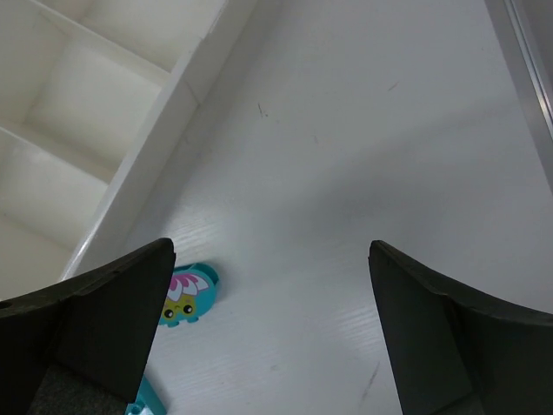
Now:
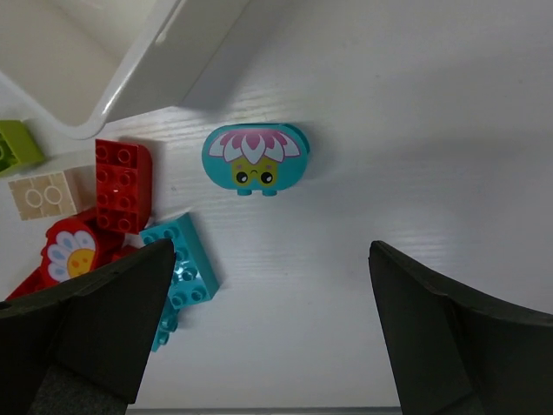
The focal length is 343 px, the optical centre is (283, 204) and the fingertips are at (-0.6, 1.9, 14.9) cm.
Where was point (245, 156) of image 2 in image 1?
[168, 296]
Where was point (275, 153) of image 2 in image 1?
[190, 289]
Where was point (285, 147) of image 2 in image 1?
[197, 283]
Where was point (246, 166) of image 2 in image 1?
[170, 304]
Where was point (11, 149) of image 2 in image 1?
out of view
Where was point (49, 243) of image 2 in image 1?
out of view
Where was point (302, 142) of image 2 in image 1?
[208, 277]
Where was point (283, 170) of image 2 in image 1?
[199, 300]
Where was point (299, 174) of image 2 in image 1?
[212, 300]
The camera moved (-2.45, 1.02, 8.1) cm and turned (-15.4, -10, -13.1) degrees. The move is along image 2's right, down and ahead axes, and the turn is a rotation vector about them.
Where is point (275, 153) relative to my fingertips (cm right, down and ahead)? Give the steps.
Match in image 1: (190, 289)
Lens distortion: small
With the camera's turn undone = (190, 289) rotated by (15.4, 10, 13.1) degrees = (248, 179)
Parallax in x = 248 − 275 = -27 px
Pixels from centre = 248 − 283 = -35 px
Depth = (focal length × move right − pixels from centre × move ahead) ÷ parallax = (343 × (-2.45) − (-35) × 8.1) ÷ (-27) = (-840.35 − (-283.5)) ÷ (-27) = -556.85 ÷ (-27) = 20.6 cm
Right of the camera = (x − centre x) × depth ÷ focal length = (275 − 283) × 20.6 ÷ 343 = -0.5 cm
Down from the camera = (y − centre y) × depth ÷ focal length = (153 − 204) × 20.6 ÷ 343 = -3.1 cm
Offset = (right, down, depth) − fingertips = (-0.5, -3.1, 20.6) − (-0.6, 1.9, 14.9) = (0.1, -5.0, 5.7) cm
Between the fingers? no
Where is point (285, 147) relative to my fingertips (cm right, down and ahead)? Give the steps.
Match in image 1: (197, 283)
Lens distortion: small
With the camera's turn undone = (197, 283) rotated by (15.4, 10, 13.1) degrees = (255, 175)
Parallax in x = 255 − 285 = -30 px
Pixels from centre = 255 − 283 = -28 px
Depth = (focal length × move right − pixels from centre × move ahead) ÷ parallax = (343 × (-2.45) − (-28) × 8.1) ÷ (-30) = (-840.35 − (-226.8)) ÷ (-30) = -613.55 ÷ (-30) = 20.5 cm
Right of the camera = (x − centre x) × depth ÷ focal length = (285 − 283) × 20.5 ÷ 343 = 0.1 cm
Down from the camera = (y − centre y) × depth ÷ focal length = (147 − 204) × 20.5 ÷ 343 = -3.4 cm
Offset = (right, down, depth) − fingertips = (0.1, -3.4, 20.5) − (-0.6, 1.9, 14.9) = (0.7, -5.3, 5.6) cm
Between the fingers? no
